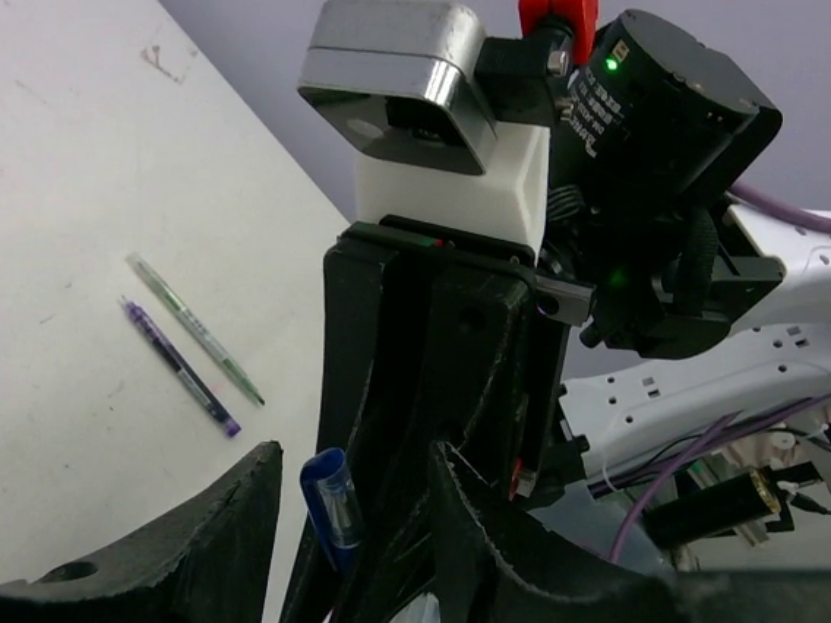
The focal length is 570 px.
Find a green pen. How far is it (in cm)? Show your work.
Pixel: (158, 285)
Edge pixels: (130, 254), (263, 403)
Size in the image = sqrt((263 - 130)**2 + (403 - 254)**2) = 200 px
Real size ~ 14.6 cm
Distance from the camera = focal length * real size / size in the image = 570 * 14.6 / 200 = 41.6 cm
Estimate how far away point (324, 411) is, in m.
0.175
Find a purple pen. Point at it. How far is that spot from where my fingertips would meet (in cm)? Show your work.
Where the fingertips would meet: pixel (362, 449), depth ~ 14.8 cm
Purple pen: pixel (152, 332), depth ~ 38.9 cm
Forward = object depth - fingertip depth = 38.9 - 14.8 = 24.1 cm
Right of the fingertips ~ -15.7 cm
Down from the fingertips ~ -4.0 cm
Straight-line distance = sqrt(forward**2 + right**2 + down**2) = sqrt(24.1**2 + (-15.7)**2 + (-4.0)**2) = 29.0 cm
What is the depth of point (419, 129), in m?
0.135
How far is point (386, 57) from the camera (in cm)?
12.3
